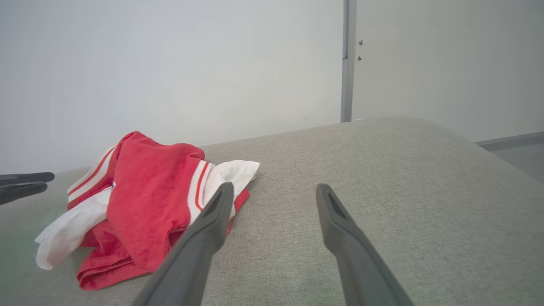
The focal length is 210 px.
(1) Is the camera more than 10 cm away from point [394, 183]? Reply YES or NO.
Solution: YES
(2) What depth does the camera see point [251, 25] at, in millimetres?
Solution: 465 mm
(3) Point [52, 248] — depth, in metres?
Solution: 0.171 m
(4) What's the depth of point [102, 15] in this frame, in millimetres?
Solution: 429 mm
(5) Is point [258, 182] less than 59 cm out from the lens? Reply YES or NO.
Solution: YES
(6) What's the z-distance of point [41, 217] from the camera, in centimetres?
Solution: 30.6 cm
